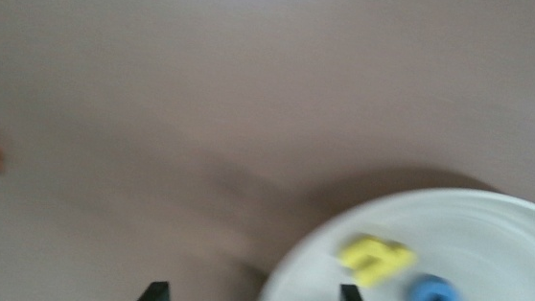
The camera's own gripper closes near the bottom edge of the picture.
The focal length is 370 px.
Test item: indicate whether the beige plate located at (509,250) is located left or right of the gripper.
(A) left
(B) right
(B)
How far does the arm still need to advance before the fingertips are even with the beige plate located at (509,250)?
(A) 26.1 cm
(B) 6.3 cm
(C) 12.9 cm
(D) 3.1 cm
(D)
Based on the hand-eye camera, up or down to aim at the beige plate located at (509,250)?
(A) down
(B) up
(B)
